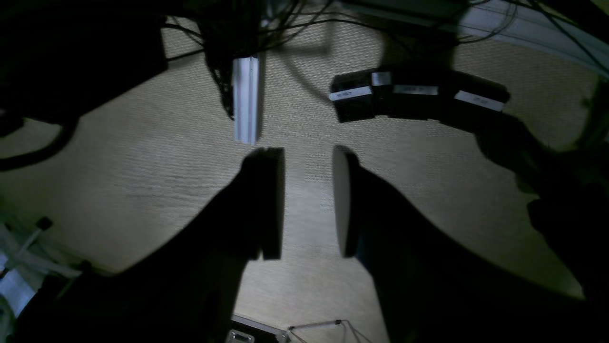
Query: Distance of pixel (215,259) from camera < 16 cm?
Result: yes
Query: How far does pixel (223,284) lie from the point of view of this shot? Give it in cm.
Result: 7.3
